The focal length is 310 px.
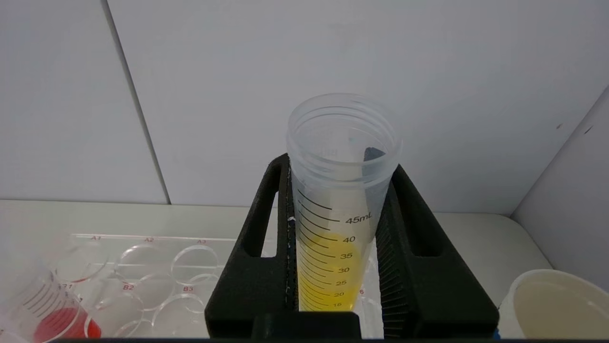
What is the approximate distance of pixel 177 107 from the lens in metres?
0.263

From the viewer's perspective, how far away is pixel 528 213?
1.124 feet

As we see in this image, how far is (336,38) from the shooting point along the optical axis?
229 millimetres

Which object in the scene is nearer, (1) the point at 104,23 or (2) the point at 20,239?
(1) the point at 104,23

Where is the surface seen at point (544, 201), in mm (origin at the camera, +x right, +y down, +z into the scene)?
(249, 27, 323)

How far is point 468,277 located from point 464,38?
217 millimetres

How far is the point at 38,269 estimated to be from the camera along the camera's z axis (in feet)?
0.507

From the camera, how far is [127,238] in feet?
0.988

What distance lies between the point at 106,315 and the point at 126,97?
0.176 metres

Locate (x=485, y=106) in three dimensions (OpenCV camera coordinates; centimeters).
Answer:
(15.7, -6.0, 27.0)

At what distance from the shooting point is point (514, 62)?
0.244m

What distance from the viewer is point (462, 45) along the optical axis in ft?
0.769

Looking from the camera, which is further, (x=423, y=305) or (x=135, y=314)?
(x=135, y=314)

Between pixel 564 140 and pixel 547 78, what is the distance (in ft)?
0.261

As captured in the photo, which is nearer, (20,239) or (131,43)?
(131,43)

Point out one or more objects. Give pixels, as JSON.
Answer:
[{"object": "clear graduated test tube", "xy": [340, 209]}]

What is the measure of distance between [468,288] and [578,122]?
0.309 meters

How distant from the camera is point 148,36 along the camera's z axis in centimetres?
22.4
